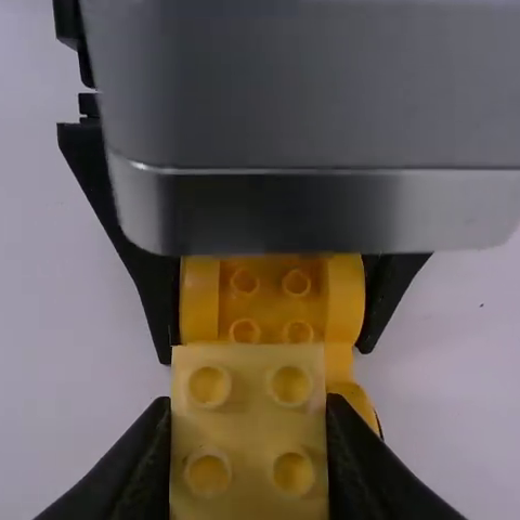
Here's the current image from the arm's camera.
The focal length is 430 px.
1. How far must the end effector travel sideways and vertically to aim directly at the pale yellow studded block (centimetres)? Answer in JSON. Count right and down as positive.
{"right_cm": -0.1, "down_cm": -0.8}
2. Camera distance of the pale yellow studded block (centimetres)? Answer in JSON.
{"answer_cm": 9.0}
